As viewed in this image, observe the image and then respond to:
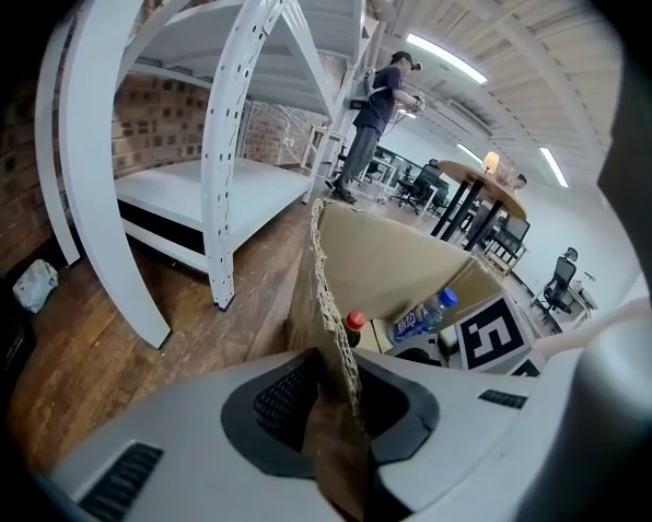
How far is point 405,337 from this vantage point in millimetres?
379

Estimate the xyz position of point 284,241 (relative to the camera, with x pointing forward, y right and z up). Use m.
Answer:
(0.673, -0.170, 0.082)

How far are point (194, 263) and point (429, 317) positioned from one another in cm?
52.9

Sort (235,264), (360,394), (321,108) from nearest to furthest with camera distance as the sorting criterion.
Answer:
(360,394) → (235,264) → (321,108)

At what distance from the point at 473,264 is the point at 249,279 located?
599 mm

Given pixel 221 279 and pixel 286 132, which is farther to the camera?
pixel 286 132

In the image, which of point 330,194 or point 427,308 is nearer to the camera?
point 427,308

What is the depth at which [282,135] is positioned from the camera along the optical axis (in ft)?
5.038

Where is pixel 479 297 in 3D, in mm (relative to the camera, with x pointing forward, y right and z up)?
(298, 360, -85)

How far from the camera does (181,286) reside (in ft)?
1.126

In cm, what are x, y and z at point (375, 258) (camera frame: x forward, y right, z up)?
(30.2, 9.3, 0.4)

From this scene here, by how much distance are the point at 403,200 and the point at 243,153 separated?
2.864 m

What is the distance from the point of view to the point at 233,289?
1.200ft

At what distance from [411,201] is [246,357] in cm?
360.4

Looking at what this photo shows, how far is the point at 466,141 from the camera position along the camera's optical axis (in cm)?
322.1

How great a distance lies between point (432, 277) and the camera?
0.354 meters

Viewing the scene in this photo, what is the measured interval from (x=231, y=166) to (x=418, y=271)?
40.8 centimetres

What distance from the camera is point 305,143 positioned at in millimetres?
2380

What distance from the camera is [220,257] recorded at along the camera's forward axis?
27.9 cm

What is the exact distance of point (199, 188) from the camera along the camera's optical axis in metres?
0.411

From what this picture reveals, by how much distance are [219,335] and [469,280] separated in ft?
1.940

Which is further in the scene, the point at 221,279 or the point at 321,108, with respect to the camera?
the point at 321,108

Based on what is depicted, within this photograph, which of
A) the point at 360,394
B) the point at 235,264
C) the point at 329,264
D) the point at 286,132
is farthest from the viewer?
the point at 286,132
